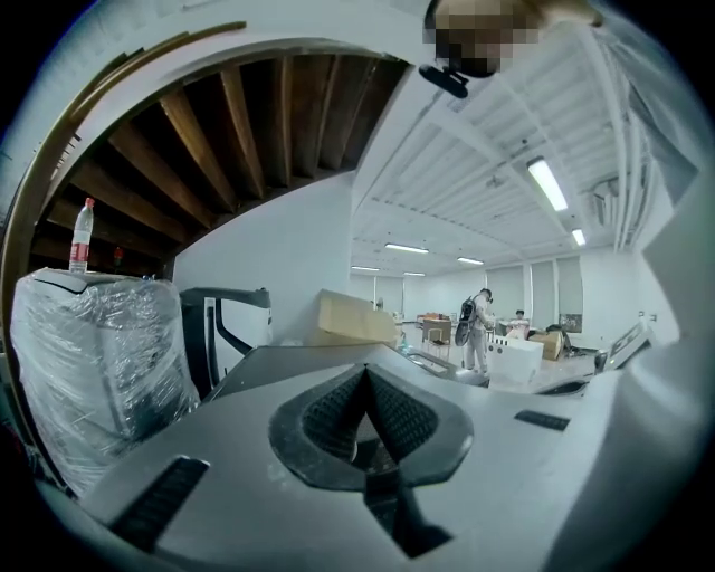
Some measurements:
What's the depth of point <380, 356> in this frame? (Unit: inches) Estimated at 24.8 in.
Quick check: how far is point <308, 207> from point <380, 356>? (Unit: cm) approx 149.7 cm
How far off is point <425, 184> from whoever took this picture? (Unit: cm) It's about 201.4 cm away.
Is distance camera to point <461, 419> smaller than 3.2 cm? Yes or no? No.
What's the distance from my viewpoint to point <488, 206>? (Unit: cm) It's about 220.6 cm away.
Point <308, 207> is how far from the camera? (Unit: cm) 153.1 cm from the camera.
